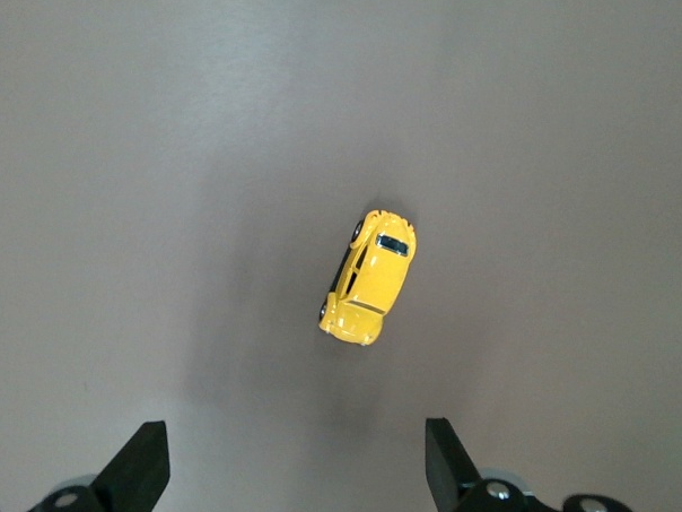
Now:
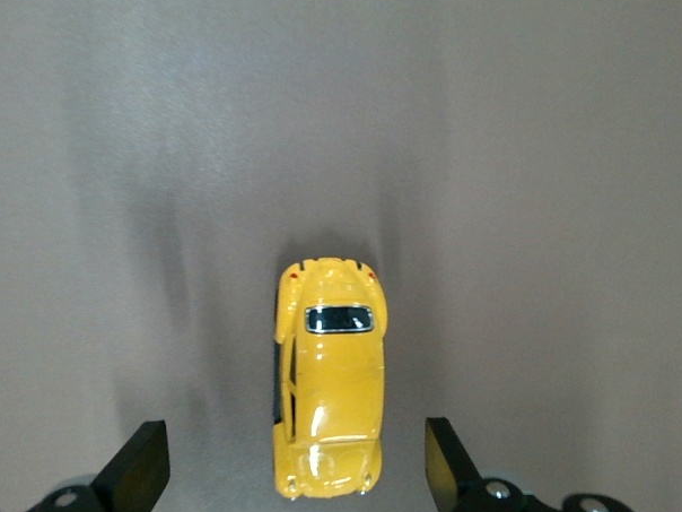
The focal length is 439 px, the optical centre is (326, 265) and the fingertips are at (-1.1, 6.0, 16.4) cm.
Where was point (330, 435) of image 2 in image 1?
[365, 300]
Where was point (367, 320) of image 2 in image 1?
[405, 251]
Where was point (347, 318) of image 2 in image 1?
[395, 245]
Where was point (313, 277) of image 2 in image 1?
[384, 219]
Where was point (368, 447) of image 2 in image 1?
[378, 318]
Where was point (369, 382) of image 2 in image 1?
[395, 281]
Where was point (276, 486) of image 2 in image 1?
[320, 322]
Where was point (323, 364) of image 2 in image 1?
[375, 263]
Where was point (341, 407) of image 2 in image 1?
[376, 288]
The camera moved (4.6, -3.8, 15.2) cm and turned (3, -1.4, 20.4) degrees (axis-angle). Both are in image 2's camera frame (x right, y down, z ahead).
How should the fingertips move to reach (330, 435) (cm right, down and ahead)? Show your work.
Match in image 1: (365, 300)
Lens distortion: small
With the camera's turn undone = (365, 300) rotated by (-3, 1.4, -20.4) degrees = (390, 305)
Parallax in y = 305 - 435 = -130 px
Pixels from centre = 305 - 265 = 40 px
Depth = (focal length × move down - pixels from centre × move ahead) / parallax = (439 × (-3.8) - 40 × 15.2) / (-130) = (-1668.2 - 608) / (-130) = -2276.2 / (-130) = 17.5 cm
Right of the camera = (x - centre x) × depth / focal length = (330 - 326) × 17.5 / 439 = 0.2 cm
Down from the camera = (y - centre y) × depth / focal length = (435 - 265) × 17.5 / 439 = 6.8 cm
Offset = (right, down, depth) - fingertips = (0.2, 6.8, 17.5) - (-1.1, 6.0, 16.4) = (1.3, 0.8, 1.1) cm
Is that point where the fingertips would close? maybe
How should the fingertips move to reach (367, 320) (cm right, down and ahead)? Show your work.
Match in image 1: (405, 251)
Lens distortion: small
With the camera's turn undone = (405, 251) rotated by (-3, 1.4, -20.4) degrees = (410, 245)
Parallax in y = 245 - 320 = -75 px
Pixels from centre = 245 - 265 = -20 px
Depth = (focal length × move down - pixels from centre × move ahead) / parallax = (439 × (-3.8) - (-20) × 15.2) / (-75) = (-1668.2 - (-304)) / (-75) = -1364.2 / (-75) = 18.2 cm
Right of the camera = (x - centre x) × depth / focal length = (367 - 326) × 18.2 / 439 = 1.7 cm
Down from the camera = (y - centre y) × depth / focal length = (320 - 265) × 18.2 / 439 = 2.3 cm
Offset = (right, down, depth) - fingertips = (1.7, 2.3, 18.2) - (-1.1, 6.0, 16.4) = (2.8, -3.7, 1.8) cm
Is that point where the fingertips would close? no
